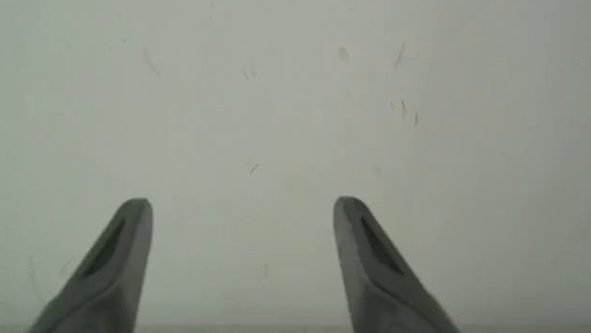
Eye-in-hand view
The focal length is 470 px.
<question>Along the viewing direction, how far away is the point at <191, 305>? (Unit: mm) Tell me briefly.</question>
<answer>The distance from the camera to the point at <191, 305> is 548 mm.</answer>
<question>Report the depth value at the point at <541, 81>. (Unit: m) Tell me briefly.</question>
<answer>In this image, the depth of the point at <541, 81> is roughly 0.554 m.</answer>
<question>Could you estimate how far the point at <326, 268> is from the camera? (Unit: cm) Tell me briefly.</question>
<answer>The point at <326, 268> has a depth from the camera of 57.1 cm.</answer>
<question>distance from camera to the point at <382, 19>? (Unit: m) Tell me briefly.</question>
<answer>The distance between the lens and the point at <382, 19> is 0.490 m.</answer>
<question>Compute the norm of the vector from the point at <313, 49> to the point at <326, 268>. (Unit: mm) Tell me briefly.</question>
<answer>The distance separating the point at <313, 49> and the point at <326, 268> is roughly 259 mm.</answer>
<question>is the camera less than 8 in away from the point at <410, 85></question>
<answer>no</answer>
